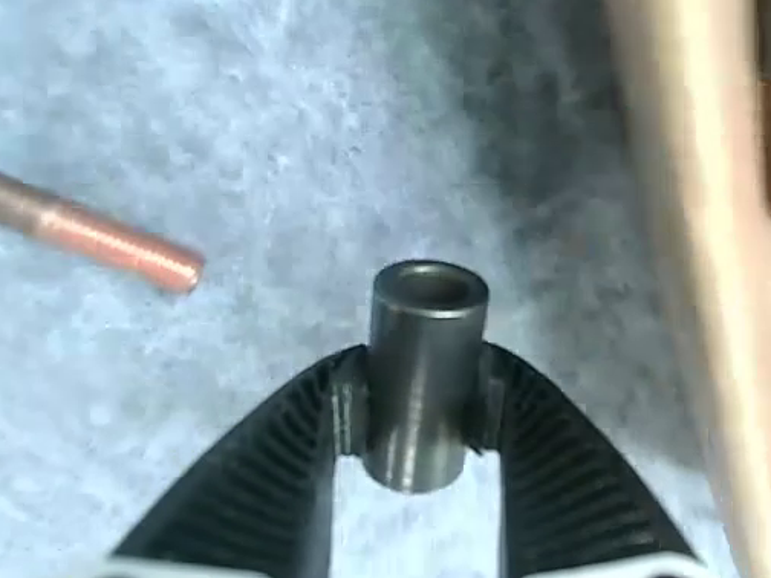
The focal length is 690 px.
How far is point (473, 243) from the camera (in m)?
0.14
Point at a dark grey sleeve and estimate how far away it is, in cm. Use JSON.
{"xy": [427, 321], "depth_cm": 10.0}
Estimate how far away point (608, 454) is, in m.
0.10
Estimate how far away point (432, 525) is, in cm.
17.6
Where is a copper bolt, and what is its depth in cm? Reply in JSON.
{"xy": [84, 234], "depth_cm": 13.2}
